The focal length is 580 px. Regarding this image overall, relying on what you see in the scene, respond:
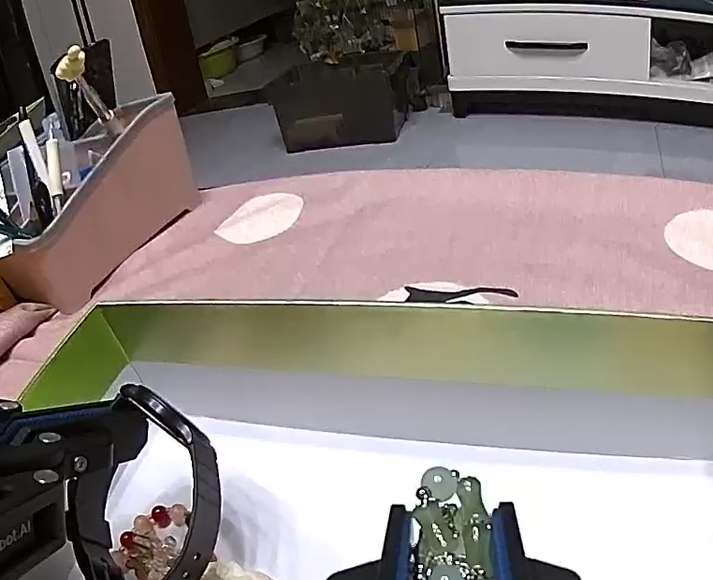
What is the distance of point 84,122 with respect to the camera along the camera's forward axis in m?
0.460

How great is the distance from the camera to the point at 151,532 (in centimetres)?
21.5

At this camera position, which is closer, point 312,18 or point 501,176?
point 501,176

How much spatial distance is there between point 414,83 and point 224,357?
175.5 cm

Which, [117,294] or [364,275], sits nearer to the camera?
[364,275]

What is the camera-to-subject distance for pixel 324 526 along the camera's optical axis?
0.212 metres

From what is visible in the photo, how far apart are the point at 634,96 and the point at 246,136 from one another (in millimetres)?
1338

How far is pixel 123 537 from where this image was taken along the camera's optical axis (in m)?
0.217

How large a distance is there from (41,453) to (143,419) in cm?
5.7

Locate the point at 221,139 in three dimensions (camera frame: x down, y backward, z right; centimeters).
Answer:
(-58.2, -212.8, -52.8)

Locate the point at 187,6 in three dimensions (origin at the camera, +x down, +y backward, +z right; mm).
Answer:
(-1495, -2680, -927)

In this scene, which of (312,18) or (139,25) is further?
(139,25)

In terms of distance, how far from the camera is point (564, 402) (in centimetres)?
19.5

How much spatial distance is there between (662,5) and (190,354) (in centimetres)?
161.8

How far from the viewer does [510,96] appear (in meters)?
1.686

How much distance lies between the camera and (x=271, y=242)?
1.341 feet

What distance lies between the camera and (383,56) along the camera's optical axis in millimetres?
1726

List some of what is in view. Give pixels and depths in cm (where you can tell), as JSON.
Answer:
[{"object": "watch", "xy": [197, 508], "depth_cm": 16.3}, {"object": "pale green bead bracelet", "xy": [450, 545]}]
